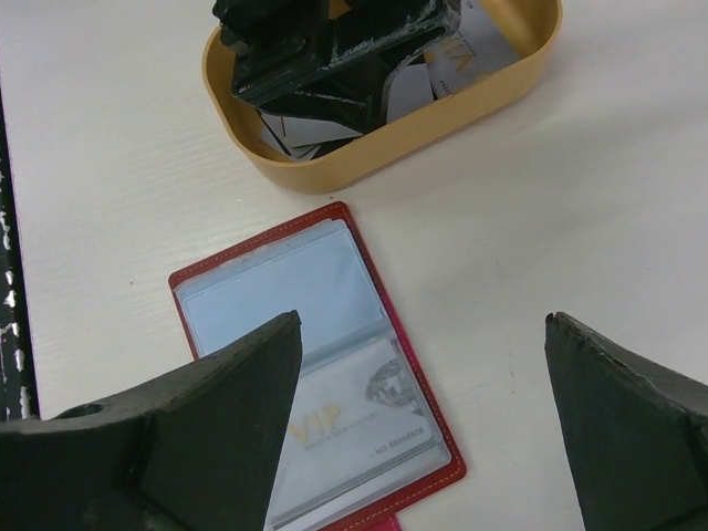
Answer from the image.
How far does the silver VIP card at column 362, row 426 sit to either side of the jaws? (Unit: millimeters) Left: 30mm.
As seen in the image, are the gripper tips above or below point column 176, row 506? Above.
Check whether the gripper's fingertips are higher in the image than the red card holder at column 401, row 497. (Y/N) Y.
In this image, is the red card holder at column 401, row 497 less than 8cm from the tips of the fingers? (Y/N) N.
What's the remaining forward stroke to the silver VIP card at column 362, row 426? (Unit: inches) Around 0.2in.
